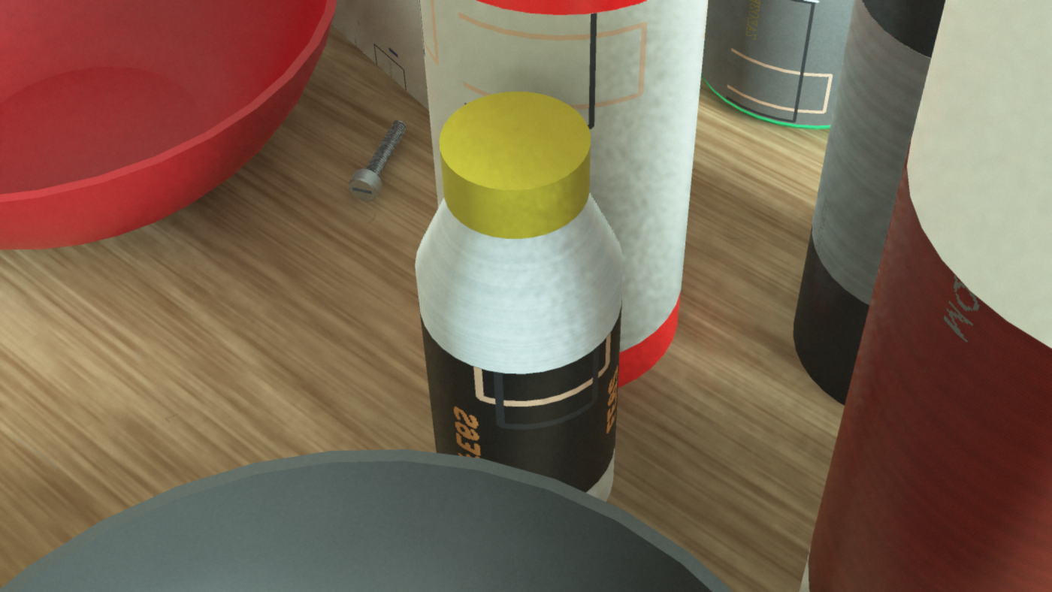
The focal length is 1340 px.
Which is further into the scene, the bolt at column 370, row 176 or the bottle at column 522, row 294? -> bolt
Guess how far point column 92, row 315 is from the lens. (in meters) Leave out the unit. -> 0.388
which is deeper point column 185, row 339 or point column 1047, row 406 -> point column 185, row 339
Report the depth value at point column 146, row 522. (in meters) Leave out the unit. -> 0.272
Please tell me the depth of point column 651, row 356 as seen from the camera. (in meters) Leave out the unit. -> 0.366
How far away does point column 71, row 174 sit from the point where this was shot, in meters? Leave out the unit. -> 0.424
Point column 739, row 485 — depth, in meters? Leave out the unit. -> 0.342
